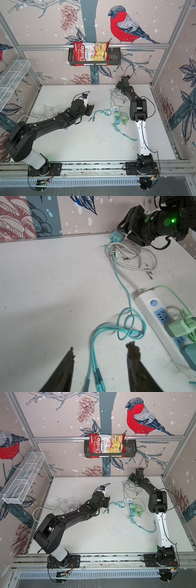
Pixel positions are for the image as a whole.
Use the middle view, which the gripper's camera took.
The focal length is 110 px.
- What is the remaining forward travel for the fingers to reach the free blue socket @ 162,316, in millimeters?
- around 151 millimeters
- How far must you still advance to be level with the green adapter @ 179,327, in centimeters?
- around 10.4 centimeters
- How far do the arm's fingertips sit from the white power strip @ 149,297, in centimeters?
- around 23.6 centimeters
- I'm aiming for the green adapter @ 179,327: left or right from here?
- right
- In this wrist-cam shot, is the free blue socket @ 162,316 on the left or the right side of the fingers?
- right
